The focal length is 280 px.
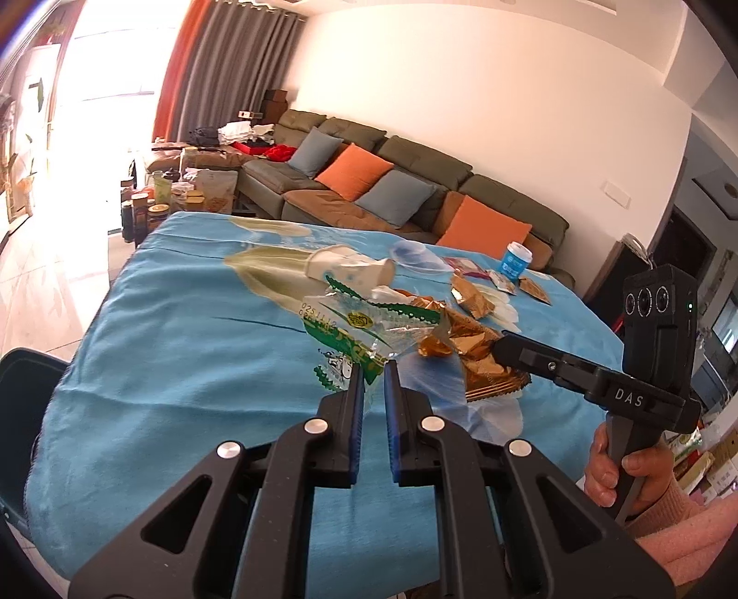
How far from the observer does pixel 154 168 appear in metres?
1.440

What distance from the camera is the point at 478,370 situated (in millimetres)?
160

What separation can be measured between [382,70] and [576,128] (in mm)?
1727

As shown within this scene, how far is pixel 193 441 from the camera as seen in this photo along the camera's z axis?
0.423ft

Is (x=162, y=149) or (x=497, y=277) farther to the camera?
(x=162, y=149)

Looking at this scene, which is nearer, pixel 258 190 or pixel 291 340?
pixel 291 340

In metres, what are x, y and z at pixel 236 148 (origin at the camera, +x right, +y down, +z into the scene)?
(-1.288, -1.408, 2.195)

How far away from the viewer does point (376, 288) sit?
0.283 m

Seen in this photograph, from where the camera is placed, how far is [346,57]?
85.31 inches

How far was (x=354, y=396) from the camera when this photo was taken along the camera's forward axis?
94mm

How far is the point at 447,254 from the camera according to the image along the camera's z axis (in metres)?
0.539

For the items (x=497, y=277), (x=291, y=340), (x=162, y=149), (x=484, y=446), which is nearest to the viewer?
(x=484, y=446)

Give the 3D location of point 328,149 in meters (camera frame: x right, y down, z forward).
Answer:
(-0.349, -1.146, 1.981)

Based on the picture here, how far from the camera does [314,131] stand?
2074mm

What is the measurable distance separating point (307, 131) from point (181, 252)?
255.1cm

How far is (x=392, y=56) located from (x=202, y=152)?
1.840 m

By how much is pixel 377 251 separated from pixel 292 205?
4.457ft
